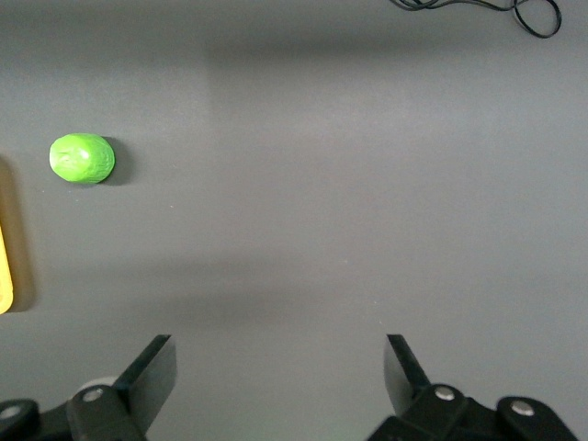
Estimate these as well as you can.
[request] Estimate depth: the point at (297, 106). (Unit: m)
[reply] Close to 0.539 metres.
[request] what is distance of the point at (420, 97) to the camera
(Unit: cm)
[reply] Close to 53.7 centimetres.
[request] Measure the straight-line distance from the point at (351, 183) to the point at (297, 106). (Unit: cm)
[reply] About 14.5 centimetres, straight-line.
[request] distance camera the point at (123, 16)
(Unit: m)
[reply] Depth: 0.518 metres.
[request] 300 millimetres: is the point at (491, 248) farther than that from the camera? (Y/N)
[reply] Y
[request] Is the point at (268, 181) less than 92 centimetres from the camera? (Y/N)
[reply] Y
